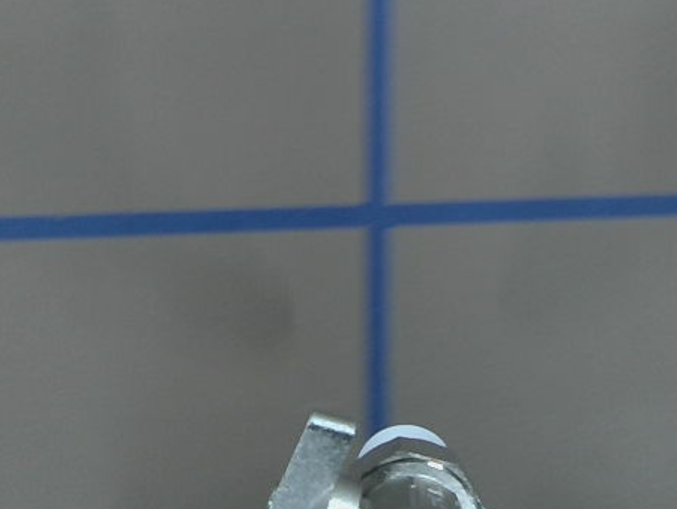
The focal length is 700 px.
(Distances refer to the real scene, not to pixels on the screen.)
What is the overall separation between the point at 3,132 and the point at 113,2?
0.239 ft

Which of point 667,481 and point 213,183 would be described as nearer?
point 213,183

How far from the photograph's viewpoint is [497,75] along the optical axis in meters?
0.311

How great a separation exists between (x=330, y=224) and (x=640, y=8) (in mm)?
175

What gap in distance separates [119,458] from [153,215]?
0.108 metres

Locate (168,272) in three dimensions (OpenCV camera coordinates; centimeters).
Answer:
(-7.4, 0.8, 31.1)

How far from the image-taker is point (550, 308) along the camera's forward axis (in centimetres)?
32.0

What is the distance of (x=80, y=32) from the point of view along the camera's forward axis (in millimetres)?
301

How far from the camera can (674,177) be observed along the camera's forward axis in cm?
31.9

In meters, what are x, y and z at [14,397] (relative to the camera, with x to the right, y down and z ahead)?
(-0.140, 0.061, 0.312)

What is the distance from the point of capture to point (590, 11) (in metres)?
0.311

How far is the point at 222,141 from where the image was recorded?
307mm

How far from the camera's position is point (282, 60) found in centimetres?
30.6

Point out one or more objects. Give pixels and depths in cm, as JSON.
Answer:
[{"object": "blue tape crossing", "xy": [379, 213], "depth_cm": 31.3}]

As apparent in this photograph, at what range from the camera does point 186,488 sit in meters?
0.318

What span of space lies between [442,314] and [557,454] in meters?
0.086
